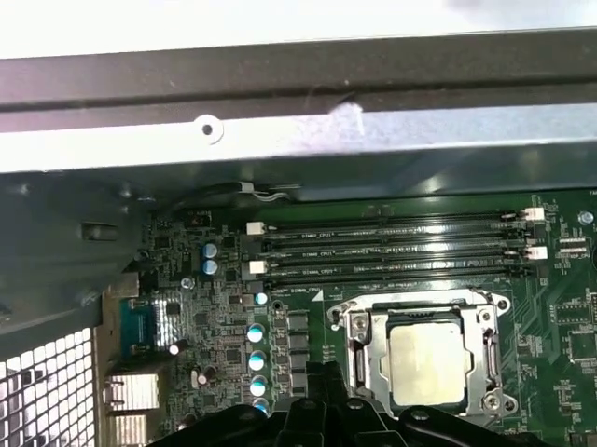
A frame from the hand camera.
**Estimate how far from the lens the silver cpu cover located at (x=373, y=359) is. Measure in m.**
0.198

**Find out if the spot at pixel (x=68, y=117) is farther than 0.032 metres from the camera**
Yes

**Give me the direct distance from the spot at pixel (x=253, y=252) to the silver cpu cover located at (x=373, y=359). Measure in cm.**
8.7

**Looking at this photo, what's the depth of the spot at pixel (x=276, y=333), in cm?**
20.5

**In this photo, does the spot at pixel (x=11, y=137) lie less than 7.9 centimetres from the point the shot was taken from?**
Yes

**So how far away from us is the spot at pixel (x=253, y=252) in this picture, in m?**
0.189

